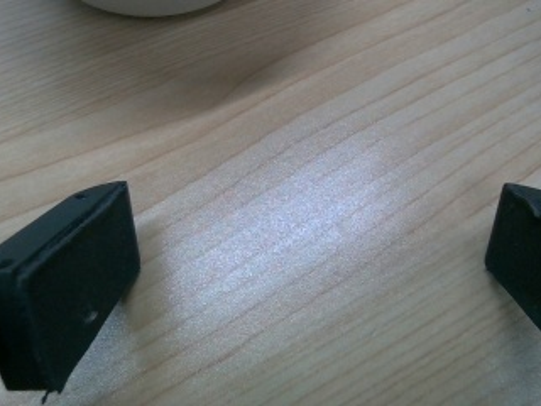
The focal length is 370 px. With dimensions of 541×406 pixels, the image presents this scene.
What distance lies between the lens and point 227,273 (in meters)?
0.10

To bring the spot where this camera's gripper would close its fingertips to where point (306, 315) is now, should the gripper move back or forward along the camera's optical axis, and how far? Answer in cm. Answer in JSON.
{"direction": "back", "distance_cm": 1.8}

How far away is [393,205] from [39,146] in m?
0.11

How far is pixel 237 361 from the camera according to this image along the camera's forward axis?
0.09m

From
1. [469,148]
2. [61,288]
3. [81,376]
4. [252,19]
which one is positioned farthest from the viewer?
[252,19]

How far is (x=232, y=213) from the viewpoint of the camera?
104 mm

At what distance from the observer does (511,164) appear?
10.7cm

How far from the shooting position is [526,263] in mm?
73

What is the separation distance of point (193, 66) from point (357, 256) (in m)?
0.08

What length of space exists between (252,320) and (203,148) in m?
0.05

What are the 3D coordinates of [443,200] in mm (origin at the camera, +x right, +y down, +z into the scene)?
(50, -1, 103)

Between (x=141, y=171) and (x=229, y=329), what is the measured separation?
0.05 metres

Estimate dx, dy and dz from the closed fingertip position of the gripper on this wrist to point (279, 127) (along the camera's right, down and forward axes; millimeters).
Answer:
(-13, -25, 3)

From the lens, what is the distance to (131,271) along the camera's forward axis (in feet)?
0.30

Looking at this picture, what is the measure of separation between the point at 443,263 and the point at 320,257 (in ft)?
0.11

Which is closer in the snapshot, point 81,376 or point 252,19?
point 81,376

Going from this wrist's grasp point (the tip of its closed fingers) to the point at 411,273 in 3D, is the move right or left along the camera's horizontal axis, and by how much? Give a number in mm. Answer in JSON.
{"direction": "right", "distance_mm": 22}

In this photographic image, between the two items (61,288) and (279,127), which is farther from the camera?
(279,127)

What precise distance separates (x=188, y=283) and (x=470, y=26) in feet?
0.43

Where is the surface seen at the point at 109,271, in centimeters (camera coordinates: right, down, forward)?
(-3.4, 1.4, 7.8)

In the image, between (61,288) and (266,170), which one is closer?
(61,288)

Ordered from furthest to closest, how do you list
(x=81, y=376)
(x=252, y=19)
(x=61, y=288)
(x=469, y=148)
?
(x=252, y=19) → (x=469, y=148) → (x=81, y=376) → (x=61, y=288)

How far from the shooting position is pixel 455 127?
0.11 meters

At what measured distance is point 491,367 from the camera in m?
0.09

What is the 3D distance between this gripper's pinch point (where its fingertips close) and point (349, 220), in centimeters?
1.2

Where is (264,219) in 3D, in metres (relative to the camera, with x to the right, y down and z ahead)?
(-0.001, 0.004, 0.103)

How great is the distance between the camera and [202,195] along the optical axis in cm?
10.6
